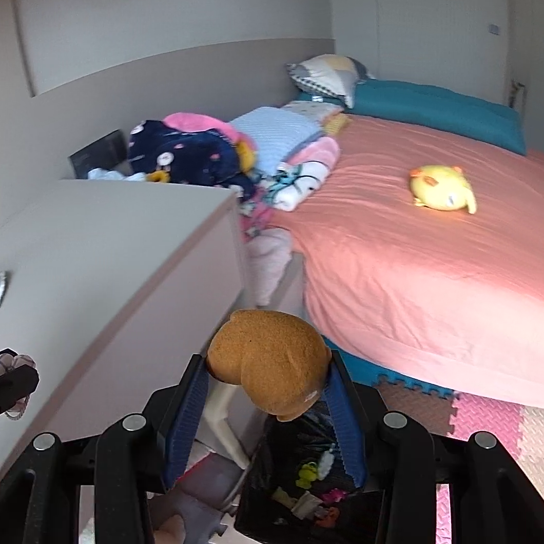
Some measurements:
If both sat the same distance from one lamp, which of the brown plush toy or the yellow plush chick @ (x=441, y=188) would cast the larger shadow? the yellow plush chick
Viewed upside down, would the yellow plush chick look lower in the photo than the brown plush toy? yes
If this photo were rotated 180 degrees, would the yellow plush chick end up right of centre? no
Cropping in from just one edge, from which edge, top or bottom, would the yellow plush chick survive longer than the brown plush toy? bottom
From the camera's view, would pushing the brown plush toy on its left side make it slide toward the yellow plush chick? yes
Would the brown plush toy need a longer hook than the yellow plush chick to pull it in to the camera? no
